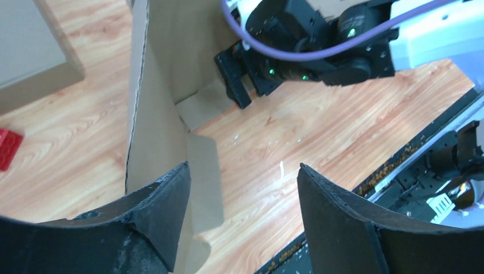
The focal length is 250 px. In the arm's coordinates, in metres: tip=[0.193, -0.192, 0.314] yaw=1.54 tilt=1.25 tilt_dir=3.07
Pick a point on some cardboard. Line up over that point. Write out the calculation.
Cardboard: at (41, 68)
Going straight down, the gripper lands at: (221, 208)
Gap right in the picture ≈ -0.306 m
Gap up in the picture ≈ 0.207 m
Picture right, in the arm's axes = (cos(yaw), sin(yaw)) = (cos(1.54), sin(1.54)) = (0.031, 1.000)
Picture up, in the arm's axes = (-sin(yaw), cos(yaw)) = (-1.000, 0.031)
Move = gap right × picture right + gap up × picture up = -0.306 × (0.031, 1.000) + 0.207 × (-1.000, 0.031) = (-0.216, -0.300) m
New position = tip + move = (0.193, -0.192) + (-0.216, -0.300) = (-0.023, -0.492) m
Distance to move = √((-0.216)² + (-0.300)²) = 0.370 m
Lined up before the move (within 0.02 m)? 0.370 ≥ 0.02, so no
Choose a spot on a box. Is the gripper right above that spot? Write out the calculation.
Box: at (182, 31)
Going straight down, the gripper lands at: (221, 208)
Gap right in the picture ≈ -0.075 m
Gap up in the picture ≈ 0.234 m
Picture right, in the arm's axes = (cos(yaw), sin(yaw)) = (cos(1.54), sin(1.54)) = (0.031, 1.000)
Picture up, in the arm's axes = (-sin(yaw), cos(yaw)) = (-1.000, 0.031)
Move = gap right × picture right + gap up × picture up = -0.075 × (0.031, 1.000) + 0.234 × (-1.000, 0.031) = (-0.236, -0.068) m
New position = tip + move = (0.193, -0.192) + (-0.236, -0.068) = (-0.043, -0.260) m
Distance to move = √((-0.236)² + (-0.068)²) = 0.246 m
Lined up (within 0.02 m)? 0.246 ≥ 0.02, so no
